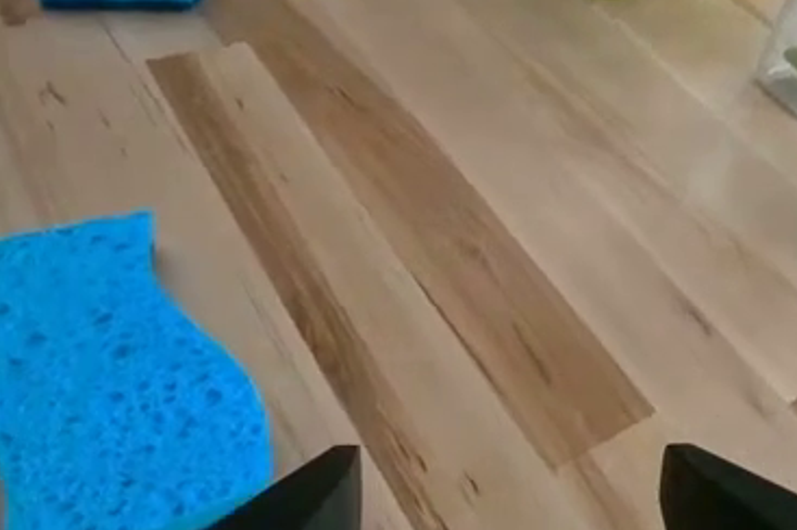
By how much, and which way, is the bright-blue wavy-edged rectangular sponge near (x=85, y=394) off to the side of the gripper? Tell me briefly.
About 10.7 centimeters to the left.

